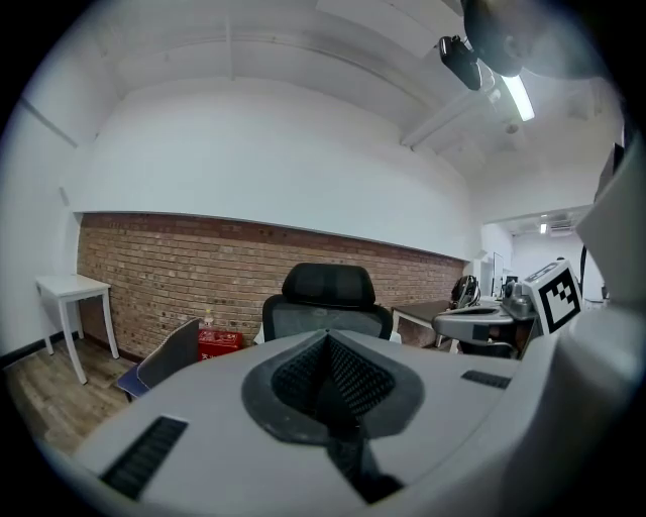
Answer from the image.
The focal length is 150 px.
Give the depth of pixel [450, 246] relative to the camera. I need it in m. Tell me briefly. In camera coordinates, pixel [450, 246] has a depth of 1.729 metres.
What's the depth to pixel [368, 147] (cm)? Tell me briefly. In camera coordinates, pixel [368, 147] has a depth of 132.5 centimetres.
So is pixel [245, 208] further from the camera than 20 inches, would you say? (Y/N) Y
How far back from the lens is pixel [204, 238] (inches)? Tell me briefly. The range from the camera to pixel [204, 238] is 38.4 inches.
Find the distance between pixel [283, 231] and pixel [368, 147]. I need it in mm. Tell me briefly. Measured in 3D, the distance from pixel [283, 231] to pixel [368, 147] is 1215 millimetres.
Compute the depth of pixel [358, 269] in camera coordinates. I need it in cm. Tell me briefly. Pixel [358, 269] appears at a camera distance of 57.5 centimetres.
